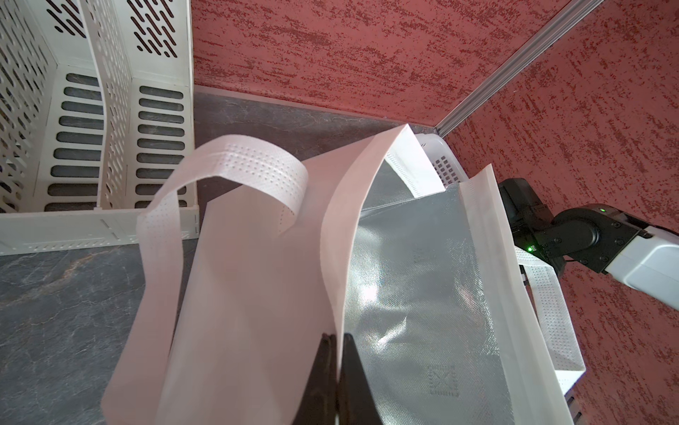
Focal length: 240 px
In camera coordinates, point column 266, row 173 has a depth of 10.6 cm.
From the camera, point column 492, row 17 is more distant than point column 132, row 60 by 14.1 cm.
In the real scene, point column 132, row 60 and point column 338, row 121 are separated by 37.2 cm, point to point.
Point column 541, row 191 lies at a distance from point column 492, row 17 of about 39.6 cm.
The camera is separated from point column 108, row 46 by 26.2 cm.
